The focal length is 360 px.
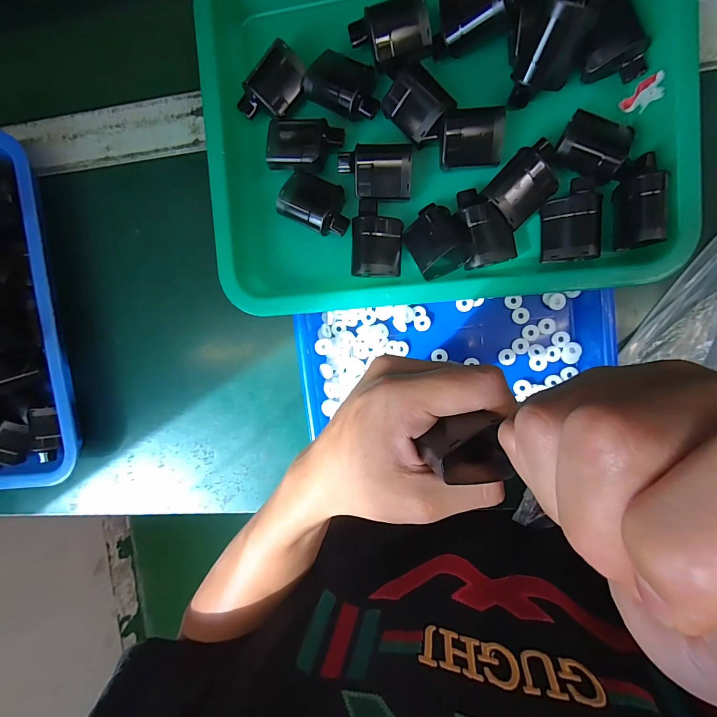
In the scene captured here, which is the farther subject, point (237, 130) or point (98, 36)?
point (98, 36)

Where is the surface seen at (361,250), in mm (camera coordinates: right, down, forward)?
(2, -81, 271)

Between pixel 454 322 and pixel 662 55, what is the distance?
214mm

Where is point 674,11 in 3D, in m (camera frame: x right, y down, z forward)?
(0.198, -0.218, 0.226)

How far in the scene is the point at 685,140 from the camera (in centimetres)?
22.7

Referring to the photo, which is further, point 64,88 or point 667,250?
point 64,88

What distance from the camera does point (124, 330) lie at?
1.181 ft

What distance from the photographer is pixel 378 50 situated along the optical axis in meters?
0.259

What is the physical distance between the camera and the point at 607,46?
0.241 meters

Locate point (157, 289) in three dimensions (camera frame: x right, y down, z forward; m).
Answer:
(-0.197, -0.068, 0.353)

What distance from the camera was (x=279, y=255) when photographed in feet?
0.951

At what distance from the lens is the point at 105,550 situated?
3.802ft

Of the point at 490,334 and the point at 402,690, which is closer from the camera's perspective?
the point at 402,690

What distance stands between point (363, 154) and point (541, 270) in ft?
0.514

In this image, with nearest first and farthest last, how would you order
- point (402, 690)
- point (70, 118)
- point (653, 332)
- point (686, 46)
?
1. point (402, 690)
2. point (686, 46)
3. point (653, 332)
4. point (70, 118)

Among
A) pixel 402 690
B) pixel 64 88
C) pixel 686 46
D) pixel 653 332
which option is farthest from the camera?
pixel 64 88

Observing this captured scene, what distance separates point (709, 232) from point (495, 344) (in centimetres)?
18.5

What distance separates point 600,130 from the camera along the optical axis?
0.801 ft

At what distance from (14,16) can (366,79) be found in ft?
3.752

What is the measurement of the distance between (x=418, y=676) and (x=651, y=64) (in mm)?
399

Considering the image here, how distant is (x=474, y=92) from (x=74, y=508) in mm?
539

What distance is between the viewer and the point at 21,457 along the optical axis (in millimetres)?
364

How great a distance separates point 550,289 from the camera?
0.905ft
